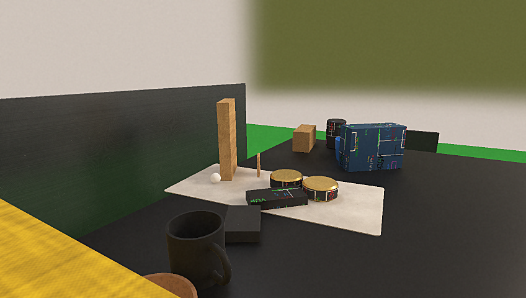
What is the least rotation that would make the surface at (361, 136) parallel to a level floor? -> 90 degrees
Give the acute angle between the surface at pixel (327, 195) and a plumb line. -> 0 degrees
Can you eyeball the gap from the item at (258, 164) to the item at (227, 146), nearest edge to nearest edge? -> 2.7 in
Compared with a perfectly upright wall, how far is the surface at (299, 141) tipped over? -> 0 degrees
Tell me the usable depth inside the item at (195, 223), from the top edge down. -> 3.1 in
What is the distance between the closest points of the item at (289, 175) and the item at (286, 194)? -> 0.2 in
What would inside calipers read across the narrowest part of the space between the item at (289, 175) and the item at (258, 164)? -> 2.2 in
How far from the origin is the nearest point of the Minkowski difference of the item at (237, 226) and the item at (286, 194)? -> 0.4 in
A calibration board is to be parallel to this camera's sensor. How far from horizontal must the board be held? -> 75 degrees
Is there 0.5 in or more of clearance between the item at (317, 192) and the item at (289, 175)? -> no
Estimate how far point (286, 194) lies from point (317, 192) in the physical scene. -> 2.8 in
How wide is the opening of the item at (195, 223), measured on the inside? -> 3.0 in
